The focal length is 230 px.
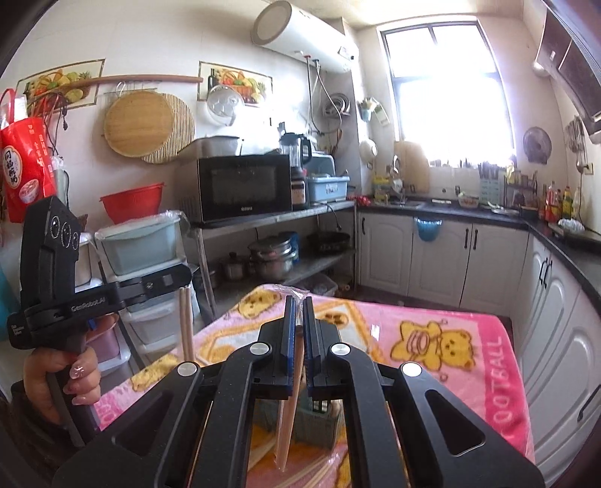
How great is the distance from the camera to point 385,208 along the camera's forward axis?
148.0cm

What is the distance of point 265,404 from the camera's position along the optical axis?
10.07 inches

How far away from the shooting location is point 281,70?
4.525 feet

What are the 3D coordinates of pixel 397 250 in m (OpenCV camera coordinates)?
(0.685, 0.022, 1.497)

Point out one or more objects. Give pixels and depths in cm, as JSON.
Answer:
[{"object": "pink bear blanket", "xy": [470, 338], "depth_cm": 41.4}, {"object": "green slotted basket", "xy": [319, 428], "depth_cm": 22.5}, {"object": "microwave", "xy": [244, 186], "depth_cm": 88.8}, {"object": "metal shelf rack", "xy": [271, 218], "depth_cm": 104.4}]

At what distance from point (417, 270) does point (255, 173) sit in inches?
47.72

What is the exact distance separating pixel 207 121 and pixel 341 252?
1.21 meters

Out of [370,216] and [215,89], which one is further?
[370,216]

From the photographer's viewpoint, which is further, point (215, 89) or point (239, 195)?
point (215, 89)

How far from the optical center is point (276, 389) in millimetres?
67

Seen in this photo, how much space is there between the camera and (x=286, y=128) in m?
1.52

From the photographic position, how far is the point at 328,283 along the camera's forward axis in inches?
56.84

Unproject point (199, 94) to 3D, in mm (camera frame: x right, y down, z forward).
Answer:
(-561, -864, 1010)

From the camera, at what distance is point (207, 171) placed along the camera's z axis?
806 millimetres

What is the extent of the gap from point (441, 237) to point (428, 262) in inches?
7.52

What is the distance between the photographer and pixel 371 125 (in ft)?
6.13

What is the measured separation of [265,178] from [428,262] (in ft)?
3.79

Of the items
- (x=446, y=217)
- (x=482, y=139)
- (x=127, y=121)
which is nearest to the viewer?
(x=127, y=121)
